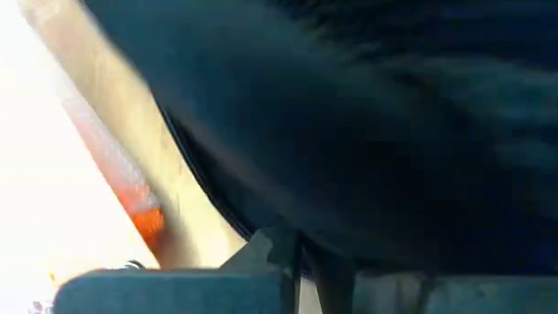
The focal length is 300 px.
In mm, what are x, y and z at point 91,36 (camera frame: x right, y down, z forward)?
(-98, -63, 152)

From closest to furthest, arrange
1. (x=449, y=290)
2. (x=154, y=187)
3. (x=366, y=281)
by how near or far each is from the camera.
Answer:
1. (x=449, y=290)
2. (x=366, y=281)
3. (x=154, y=187)

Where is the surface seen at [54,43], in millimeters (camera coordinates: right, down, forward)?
(-110, -55, 142)

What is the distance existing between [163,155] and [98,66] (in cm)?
5.8

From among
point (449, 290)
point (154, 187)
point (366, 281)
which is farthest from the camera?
point (154, 187)

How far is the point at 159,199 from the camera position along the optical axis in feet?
0.397

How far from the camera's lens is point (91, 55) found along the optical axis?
0.481ft

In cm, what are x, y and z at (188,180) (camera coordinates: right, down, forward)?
(-4.0, 1.0, 13.0)

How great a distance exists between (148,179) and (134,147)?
0.055 ft

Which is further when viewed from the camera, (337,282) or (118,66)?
(118,66)

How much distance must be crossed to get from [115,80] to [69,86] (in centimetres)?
2.0

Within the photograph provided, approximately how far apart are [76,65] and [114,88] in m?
0.021

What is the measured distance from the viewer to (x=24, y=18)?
0.143 m

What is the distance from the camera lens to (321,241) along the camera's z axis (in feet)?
0.259

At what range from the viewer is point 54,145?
4.51 inches

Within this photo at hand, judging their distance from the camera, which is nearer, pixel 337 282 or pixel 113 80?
pixel 337 282

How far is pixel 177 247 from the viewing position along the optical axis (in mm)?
114

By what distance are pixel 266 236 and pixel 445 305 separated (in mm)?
44

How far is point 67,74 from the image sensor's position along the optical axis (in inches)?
5.34

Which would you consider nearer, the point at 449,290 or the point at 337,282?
the point at 449,290

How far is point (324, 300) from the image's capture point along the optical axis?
0.079 m

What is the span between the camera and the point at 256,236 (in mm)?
72

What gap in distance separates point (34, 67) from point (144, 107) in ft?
0.159
